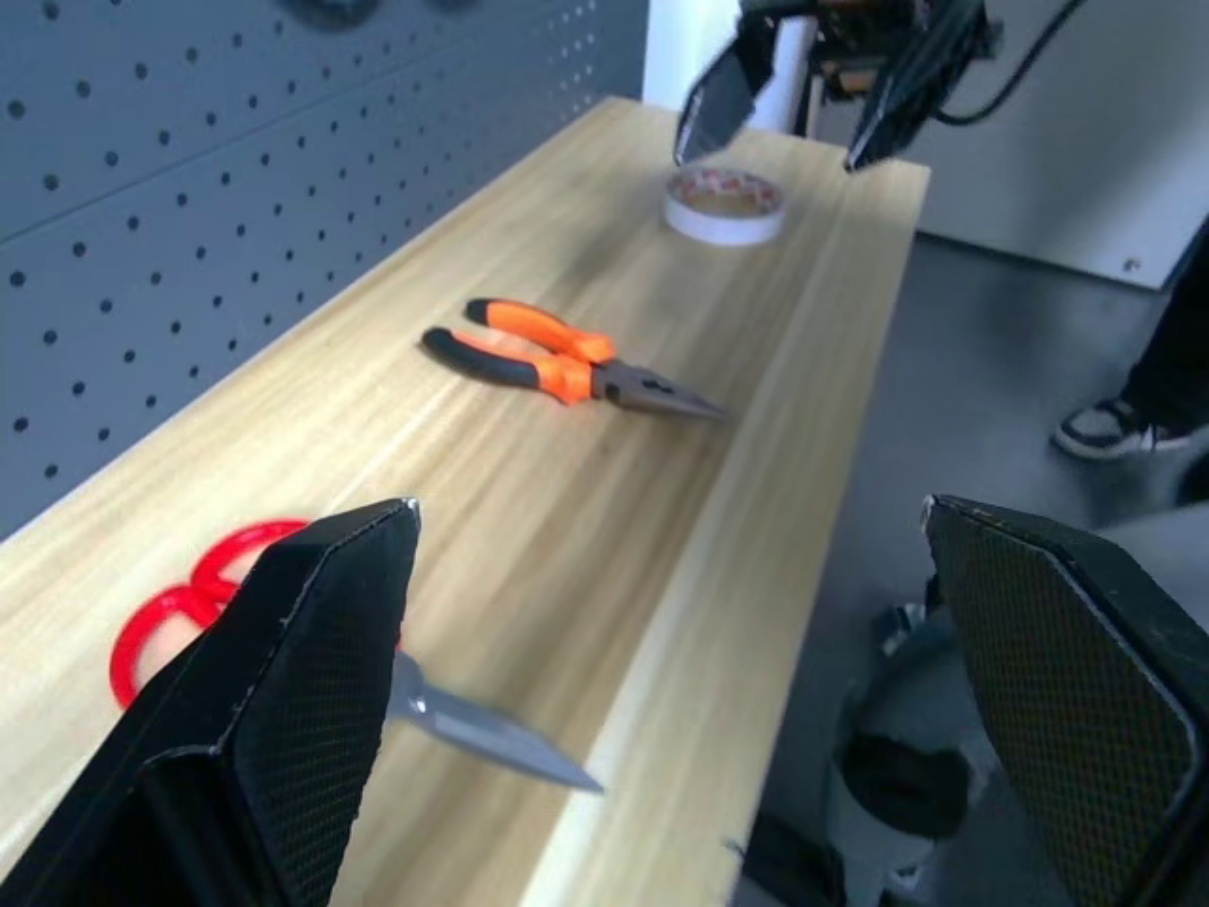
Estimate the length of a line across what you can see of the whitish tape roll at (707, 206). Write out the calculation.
Actual span ≈ 8.2 cm
Endpoints: (665, 206), (783, 206)
Apparent span = 783 − 665 = 118 px
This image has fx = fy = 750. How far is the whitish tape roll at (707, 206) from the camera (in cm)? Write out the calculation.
Distance from the camera = focal length × actual span / apparent span = 750 × 8.2 / 118 = 52.1 cm
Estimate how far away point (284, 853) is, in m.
0.064
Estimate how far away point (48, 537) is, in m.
0.292
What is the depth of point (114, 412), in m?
0.311
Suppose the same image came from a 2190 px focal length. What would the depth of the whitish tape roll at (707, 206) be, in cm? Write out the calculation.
Distance from the camera = focal length × actual span / apparent span = 2190 × 8.2 / 118 = 152.2 cm
